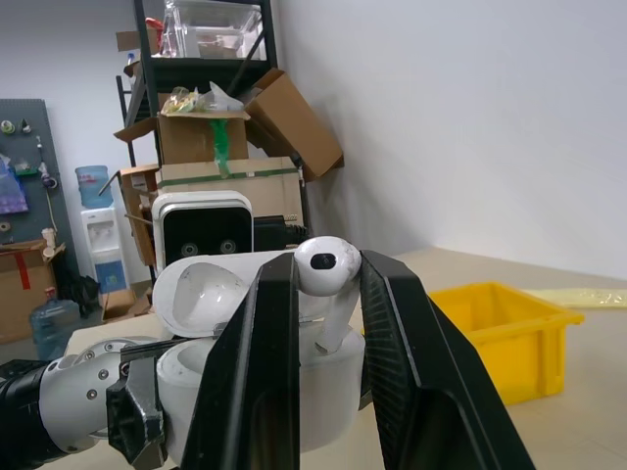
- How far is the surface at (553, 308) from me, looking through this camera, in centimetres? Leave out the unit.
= 35.6
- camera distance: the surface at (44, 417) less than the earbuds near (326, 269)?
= no
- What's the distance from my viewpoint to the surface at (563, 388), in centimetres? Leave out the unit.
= 35.2
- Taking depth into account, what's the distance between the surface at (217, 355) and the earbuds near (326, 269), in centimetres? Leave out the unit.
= 3.6
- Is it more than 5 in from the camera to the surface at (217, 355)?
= no
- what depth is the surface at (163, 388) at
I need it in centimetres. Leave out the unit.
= 11.4
